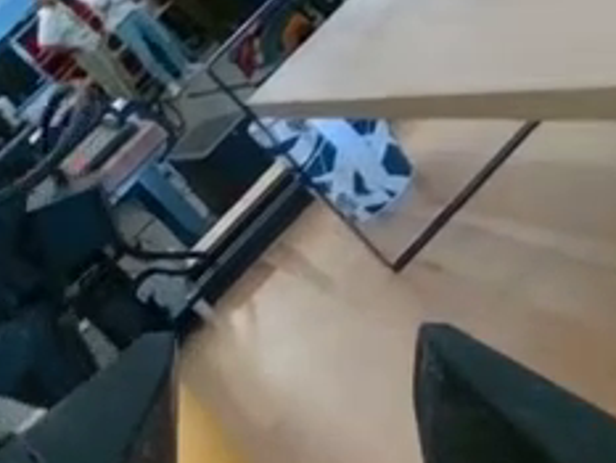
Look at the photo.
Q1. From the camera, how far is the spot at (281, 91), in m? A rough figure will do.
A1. The depth is 0.48 meters.

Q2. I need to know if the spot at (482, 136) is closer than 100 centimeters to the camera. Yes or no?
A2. yes

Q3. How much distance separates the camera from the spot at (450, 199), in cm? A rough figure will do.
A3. Maybe 58 centimeters.

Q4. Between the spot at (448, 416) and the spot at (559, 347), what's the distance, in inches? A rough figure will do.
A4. roughly 12 inches

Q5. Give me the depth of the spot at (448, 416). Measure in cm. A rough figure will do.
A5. Close to 9 centimeters.

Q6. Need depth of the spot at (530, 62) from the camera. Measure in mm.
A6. Roughly 263 millimeters from the viewpoint.

